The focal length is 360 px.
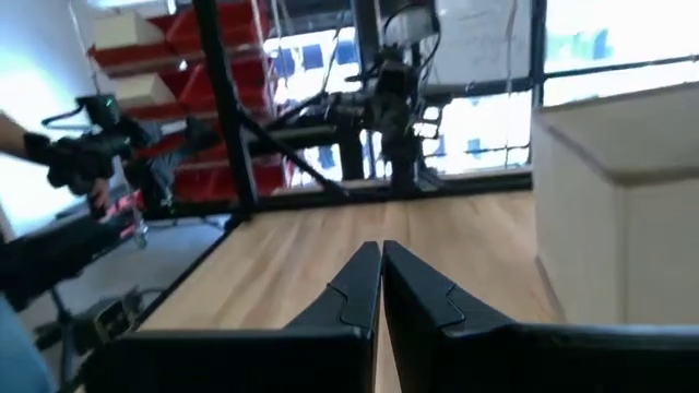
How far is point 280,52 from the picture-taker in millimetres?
2670

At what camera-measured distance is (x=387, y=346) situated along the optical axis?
14.43 inches

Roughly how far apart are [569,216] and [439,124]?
31.0 centimetres

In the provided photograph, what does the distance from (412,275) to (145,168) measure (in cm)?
90.1

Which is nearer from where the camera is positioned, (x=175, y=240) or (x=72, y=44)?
(x=175, y=240)

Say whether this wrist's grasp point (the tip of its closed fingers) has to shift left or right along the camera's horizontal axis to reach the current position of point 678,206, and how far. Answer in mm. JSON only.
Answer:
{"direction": "right", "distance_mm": 177}

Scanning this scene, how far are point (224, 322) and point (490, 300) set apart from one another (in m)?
0.326

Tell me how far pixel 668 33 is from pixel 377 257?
3079mm

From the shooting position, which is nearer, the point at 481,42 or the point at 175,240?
the point at 175,240

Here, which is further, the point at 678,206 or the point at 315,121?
the point at 315,121

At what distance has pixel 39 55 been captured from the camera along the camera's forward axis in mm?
2481

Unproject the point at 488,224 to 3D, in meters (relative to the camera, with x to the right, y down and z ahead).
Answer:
(0.240, 0.046, 0.610)

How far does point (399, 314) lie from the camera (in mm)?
82

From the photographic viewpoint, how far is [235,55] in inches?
102.67

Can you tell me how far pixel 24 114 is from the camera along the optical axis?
7.852 ft

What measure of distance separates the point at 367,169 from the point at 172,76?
2.186 metres

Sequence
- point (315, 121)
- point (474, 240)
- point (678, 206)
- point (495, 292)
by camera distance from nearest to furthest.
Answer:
point (678, 206)
point (495, 292)
point (474, 240)
point (315, 121)

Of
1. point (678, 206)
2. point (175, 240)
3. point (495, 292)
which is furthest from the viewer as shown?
point (175, 240)

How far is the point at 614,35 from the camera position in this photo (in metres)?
2.267

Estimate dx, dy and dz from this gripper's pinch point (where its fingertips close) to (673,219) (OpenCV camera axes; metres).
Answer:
(0.177, -0.006, 0.094)

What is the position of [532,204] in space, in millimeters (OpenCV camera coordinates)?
(346, 13, 668)

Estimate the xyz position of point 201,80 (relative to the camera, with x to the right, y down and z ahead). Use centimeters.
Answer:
(-110.7, -87.9, 262.4)

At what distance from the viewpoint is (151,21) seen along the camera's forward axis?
2630mm

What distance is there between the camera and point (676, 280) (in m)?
0.213

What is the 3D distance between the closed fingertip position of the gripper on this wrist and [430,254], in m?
0.446

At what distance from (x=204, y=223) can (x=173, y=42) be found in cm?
231.8

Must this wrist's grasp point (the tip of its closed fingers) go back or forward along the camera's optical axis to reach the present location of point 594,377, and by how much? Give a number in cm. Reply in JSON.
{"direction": "back", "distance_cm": 7.5}
